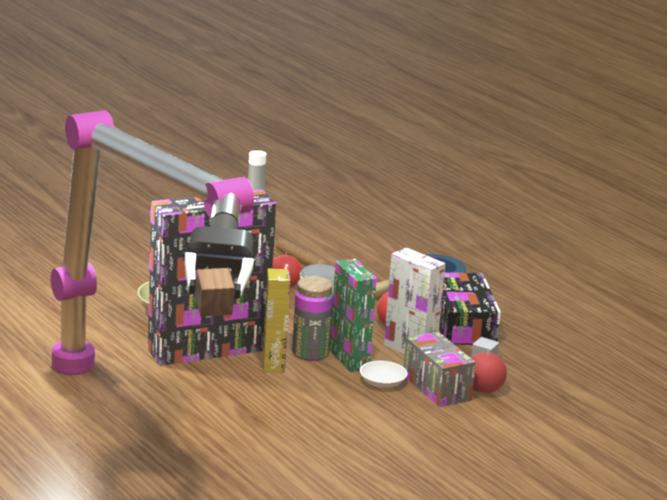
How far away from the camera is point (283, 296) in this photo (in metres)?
3.005

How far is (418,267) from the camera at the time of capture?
3079mm

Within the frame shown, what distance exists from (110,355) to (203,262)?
550 mm

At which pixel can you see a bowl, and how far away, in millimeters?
(383, 373), 3074 millimeters

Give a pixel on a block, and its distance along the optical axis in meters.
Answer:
[214,292], 2.493 meters

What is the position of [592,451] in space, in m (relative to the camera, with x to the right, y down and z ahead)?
(0.418, 0.325, 2.881)

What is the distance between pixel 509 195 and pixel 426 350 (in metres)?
0.962

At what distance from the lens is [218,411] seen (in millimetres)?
2925

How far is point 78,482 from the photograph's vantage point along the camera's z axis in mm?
2695

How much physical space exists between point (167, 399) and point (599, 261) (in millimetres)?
1062

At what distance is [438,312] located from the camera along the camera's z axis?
3121 mm

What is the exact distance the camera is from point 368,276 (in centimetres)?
303.1

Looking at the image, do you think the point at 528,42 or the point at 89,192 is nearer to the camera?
the point at 89,192

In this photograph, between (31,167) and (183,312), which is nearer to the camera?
(183,312)

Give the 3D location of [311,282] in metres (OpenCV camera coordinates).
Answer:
(-0.038, 0.056, 3.086)

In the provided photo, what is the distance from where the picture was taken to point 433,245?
11.867ft

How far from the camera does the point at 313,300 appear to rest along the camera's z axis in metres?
3.061

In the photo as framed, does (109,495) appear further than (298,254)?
No

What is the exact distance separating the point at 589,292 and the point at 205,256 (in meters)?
1.109
